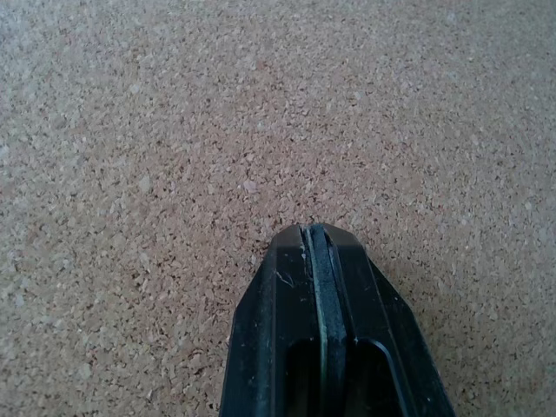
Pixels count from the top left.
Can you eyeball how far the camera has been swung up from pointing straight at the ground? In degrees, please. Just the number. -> 23
